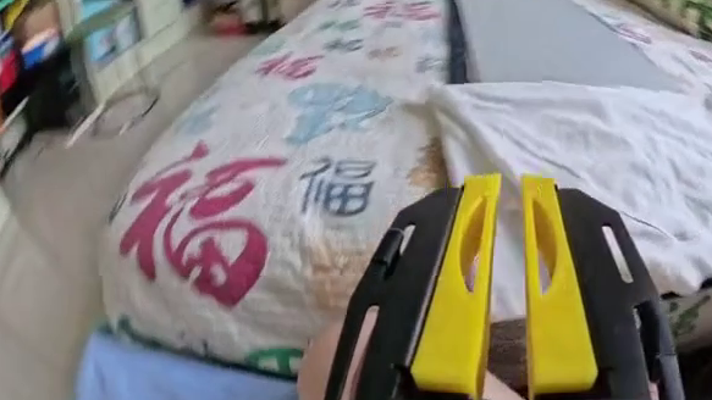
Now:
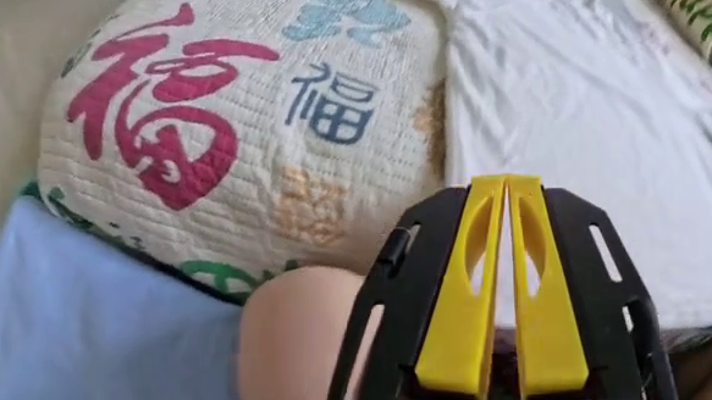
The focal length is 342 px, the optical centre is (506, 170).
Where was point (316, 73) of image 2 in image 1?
[320, 166]
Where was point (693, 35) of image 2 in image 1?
[673, 18]
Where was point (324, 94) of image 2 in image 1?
[330, 180]
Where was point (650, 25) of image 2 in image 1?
[625, 24]
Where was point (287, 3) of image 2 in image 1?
[284, 117]
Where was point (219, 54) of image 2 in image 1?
[236, 172]
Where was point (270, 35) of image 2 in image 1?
[275, 147]
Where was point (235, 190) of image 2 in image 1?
[274, 278]
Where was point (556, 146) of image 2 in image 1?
[553, 161]
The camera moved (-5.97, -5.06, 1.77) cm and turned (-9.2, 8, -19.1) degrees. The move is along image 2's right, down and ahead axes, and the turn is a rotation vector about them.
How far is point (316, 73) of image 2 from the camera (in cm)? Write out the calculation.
In image 1: (320, 166)
Lens distortion: too large to triangulate
Depth by eye ≈ 38.3 cm
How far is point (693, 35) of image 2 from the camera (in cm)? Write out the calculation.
In image 1: (673, 18)
Lens distortion: too large to triangulate
Depth by eye ≈ 174.3 cm
